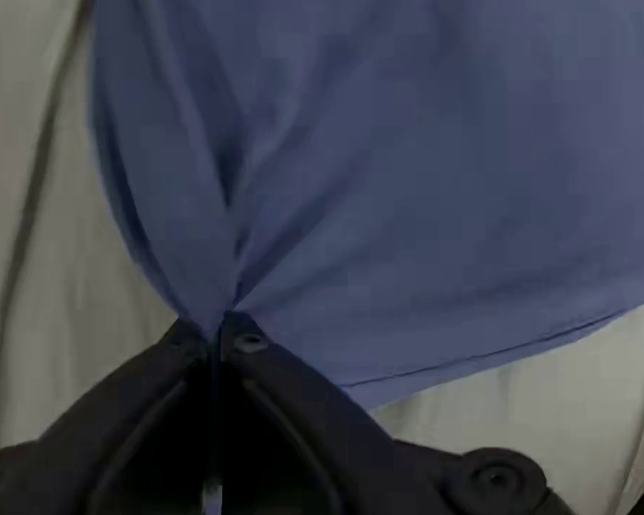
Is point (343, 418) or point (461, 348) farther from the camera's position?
point (461, 348)

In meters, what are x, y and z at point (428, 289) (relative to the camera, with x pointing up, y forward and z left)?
(-0.014, 0.171, -0.045)

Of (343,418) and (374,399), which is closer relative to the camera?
(343,418)

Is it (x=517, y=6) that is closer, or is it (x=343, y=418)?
(x=343, y=418)

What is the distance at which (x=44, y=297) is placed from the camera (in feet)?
0.389

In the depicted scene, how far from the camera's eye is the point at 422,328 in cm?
17.3

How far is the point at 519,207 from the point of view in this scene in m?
0.188

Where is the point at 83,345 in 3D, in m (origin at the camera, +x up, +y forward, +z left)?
(-0.035, 0.124, 0.079)

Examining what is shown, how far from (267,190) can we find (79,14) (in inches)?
4.31

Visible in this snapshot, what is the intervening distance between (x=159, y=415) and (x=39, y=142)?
11.0 cm

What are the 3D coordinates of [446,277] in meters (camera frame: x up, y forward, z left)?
(-0.010, 0.174, -0.053)

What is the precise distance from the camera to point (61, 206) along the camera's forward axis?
0.122m

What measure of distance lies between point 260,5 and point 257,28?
0.012 metres

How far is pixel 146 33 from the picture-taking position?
126 mm

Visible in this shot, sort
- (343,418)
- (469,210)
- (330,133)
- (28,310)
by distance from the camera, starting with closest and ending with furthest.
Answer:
1. (343,418)
2. (28,310)
3. (330,133)
4. (469,210)

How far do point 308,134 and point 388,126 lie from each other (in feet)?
0.121

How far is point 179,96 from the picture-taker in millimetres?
130

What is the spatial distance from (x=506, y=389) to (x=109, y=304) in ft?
0.608

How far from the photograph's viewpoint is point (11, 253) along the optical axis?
11.4 centimetres

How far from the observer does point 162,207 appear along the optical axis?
129 millimetres

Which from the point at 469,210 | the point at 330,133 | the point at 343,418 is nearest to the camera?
the point at 343,418

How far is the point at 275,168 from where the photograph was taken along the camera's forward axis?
0.144m

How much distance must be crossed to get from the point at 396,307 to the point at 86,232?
0.399ft
